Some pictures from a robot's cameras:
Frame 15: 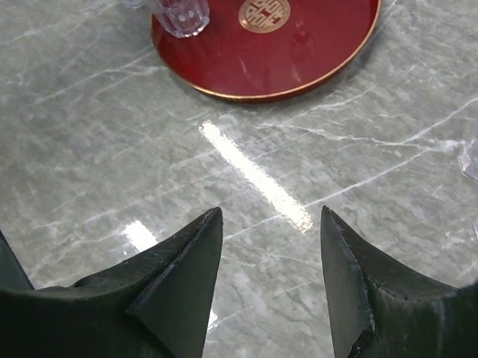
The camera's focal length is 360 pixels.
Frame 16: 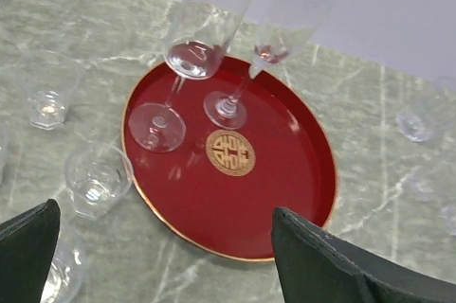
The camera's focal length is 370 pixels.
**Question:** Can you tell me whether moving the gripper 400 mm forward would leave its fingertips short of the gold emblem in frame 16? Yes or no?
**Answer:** No.

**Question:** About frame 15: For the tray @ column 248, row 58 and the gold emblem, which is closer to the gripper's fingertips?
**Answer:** tray

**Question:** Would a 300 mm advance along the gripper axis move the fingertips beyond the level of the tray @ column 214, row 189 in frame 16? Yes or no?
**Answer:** Yes.

